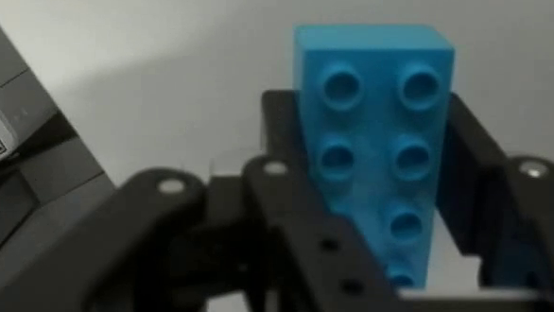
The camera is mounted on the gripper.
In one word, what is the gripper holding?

Brick

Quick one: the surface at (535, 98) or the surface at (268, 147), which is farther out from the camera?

the surface at (535, 98)

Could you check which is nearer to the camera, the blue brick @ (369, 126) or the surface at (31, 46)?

the blue brick @ (369, 126)

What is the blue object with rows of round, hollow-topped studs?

It is a plastic toy building block.

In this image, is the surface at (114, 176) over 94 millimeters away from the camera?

yes

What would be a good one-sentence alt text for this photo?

A black robotic gripper holds a blue studded toy brick above a pale surface.

